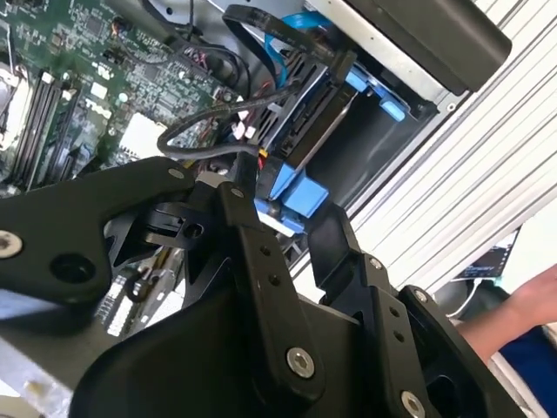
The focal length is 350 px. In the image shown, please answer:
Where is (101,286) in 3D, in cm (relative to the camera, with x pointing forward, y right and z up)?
(6.6, -3.4, -1.5)

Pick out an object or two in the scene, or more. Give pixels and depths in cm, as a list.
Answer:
- disk (324,118): 21.9 cm

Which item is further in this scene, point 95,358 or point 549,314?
point 549,314

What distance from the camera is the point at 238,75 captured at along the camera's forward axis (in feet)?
1.080

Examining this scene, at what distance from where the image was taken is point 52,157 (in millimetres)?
364

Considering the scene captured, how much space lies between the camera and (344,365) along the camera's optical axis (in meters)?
0.080

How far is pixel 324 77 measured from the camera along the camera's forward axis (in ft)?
0.672

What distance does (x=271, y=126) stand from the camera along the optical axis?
259 millimetres

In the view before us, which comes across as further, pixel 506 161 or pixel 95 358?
pixel 506 161

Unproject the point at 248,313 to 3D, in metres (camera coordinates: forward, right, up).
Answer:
(0.076, -0.006, -0.023)

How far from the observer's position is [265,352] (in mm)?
65

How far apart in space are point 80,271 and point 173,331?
0.022 meters

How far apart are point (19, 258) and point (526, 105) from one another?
444 millimetres

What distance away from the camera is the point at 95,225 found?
0.248ft

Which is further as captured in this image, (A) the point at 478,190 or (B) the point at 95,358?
(A) the point at 478,190

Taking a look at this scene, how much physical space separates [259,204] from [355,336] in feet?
0.517

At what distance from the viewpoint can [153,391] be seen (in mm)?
57

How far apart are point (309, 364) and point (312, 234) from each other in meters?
0.096
